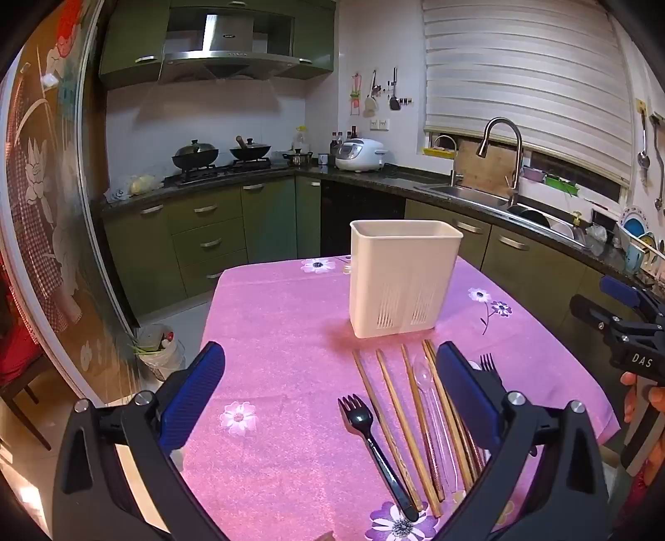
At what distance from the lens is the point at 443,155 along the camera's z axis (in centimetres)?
134.7

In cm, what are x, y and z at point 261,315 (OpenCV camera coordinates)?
(-11.1, 6.7, 40.1)

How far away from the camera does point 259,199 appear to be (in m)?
1.543

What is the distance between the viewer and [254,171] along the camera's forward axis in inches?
58.93

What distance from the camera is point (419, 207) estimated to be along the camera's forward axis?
3.313 ft

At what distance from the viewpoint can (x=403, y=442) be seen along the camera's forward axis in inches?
8.48

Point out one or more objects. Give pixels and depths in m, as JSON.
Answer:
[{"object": "pink floral tablecloth", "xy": [283, 325], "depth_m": 0.382}]

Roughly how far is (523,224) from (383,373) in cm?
77.6

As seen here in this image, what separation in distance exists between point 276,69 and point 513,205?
5.873ft

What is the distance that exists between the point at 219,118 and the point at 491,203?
6.302ft

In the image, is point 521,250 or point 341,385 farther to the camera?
point 521,250

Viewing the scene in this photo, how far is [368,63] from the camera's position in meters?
1.436

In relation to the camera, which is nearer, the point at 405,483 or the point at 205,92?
the point at 405,483

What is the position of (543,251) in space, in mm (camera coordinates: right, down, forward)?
(728, -74, 641)

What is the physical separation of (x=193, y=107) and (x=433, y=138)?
173.4 cm

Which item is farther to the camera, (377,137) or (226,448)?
(377,137)

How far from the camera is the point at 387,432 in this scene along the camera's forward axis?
22.8 centimetres

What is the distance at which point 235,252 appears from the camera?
5.194 ft
